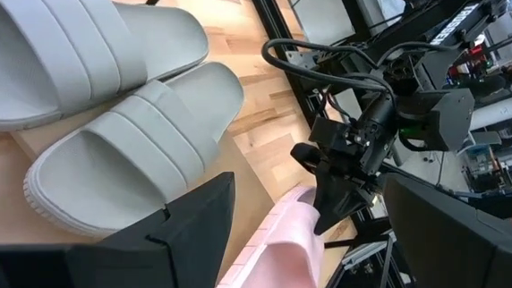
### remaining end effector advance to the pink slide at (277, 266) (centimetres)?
17.2 cm

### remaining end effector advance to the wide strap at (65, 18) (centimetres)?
14.3 cm

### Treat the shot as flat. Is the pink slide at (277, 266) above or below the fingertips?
below

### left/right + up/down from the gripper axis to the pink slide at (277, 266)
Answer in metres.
left by 0.020 m, down by 0.209 m

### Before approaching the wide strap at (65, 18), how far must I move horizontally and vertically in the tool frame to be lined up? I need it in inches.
left by 7.1 in, up by 2.5 in

